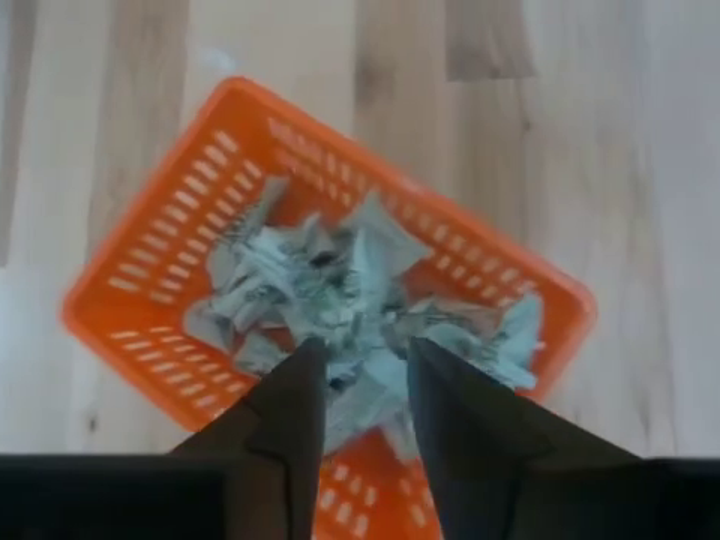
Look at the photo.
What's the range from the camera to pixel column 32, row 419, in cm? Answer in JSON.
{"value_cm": 22.2}

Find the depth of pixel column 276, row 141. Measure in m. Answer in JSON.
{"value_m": 0.198}

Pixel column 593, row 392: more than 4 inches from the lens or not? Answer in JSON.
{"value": true}

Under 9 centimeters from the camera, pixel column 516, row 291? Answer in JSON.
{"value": false}

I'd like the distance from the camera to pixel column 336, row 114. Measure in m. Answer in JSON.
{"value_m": 0.234}

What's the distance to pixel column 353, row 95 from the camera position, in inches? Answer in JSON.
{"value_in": 9.3}

